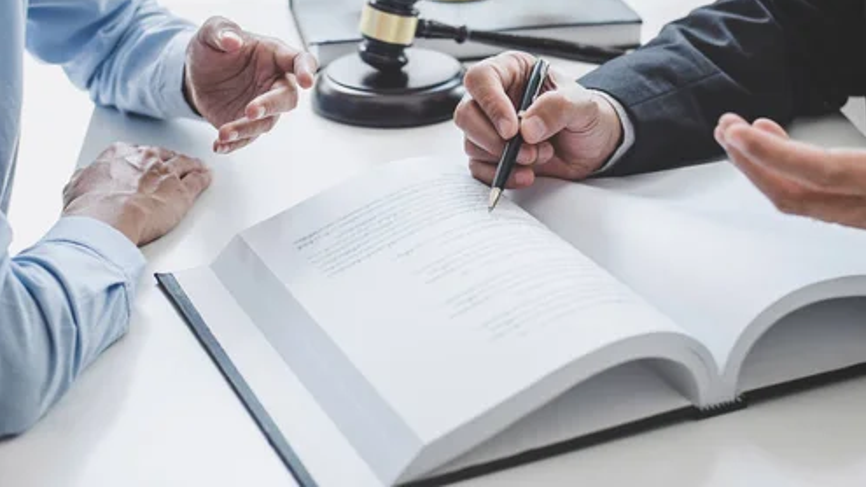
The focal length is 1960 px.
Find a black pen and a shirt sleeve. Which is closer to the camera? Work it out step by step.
Black pen: pixel (516, 141), depth ≈ 132.1 cm
Shirt sleeve: pixel (100, 20), depth ≈ 162.0 cm
Compare the depths: 132.1 < 162.0
Closer to the camera: black pen
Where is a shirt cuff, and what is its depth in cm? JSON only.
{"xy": [100, 244], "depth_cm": 128.1}
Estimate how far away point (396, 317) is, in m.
1.152
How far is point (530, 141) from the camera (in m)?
1.328
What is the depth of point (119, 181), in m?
1.375
